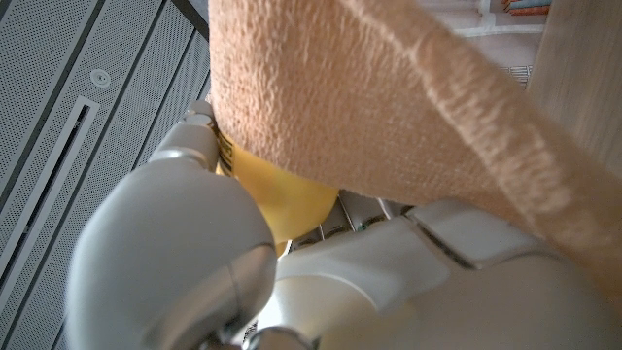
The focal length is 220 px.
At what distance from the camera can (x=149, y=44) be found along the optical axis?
3.722 feet

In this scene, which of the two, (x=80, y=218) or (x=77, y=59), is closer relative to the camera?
(x=77, y=59)

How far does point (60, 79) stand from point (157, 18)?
51.7 cm

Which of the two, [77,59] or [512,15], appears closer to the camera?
[512,15]

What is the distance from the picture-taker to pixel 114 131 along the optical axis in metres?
1.104

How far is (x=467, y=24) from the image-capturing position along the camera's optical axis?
1.733ft

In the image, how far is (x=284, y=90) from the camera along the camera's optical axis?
69mm

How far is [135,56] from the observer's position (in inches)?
43.17

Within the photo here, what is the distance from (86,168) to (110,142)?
15.1cm

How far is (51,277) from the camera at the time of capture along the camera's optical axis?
1.047m

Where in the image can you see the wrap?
[390, 97]

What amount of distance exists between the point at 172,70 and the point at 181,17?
10.67 inches

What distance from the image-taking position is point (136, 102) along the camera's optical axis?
115.6 centimetres

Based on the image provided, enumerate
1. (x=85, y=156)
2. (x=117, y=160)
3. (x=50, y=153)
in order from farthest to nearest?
1. (x=117, y=160)
2. (x=85, y=156)
3. (x=50, y=153)

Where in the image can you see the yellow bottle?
(287, 198)

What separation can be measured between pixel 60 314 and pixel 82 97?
1.026m

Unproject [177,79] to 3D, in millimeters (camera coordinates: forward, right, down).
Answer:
(1309, -780, -562)

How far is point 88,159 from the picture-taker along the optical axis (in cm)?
104.5

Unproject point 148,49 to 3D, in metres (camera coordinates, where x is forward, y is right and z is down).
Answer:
(1.137, -0.831, -0.634)
